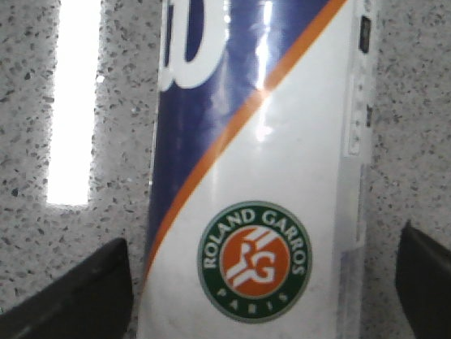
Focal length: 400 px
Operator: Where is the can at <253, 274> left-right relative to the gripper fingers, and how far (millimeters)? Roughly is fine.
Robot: Left by 4 mm.
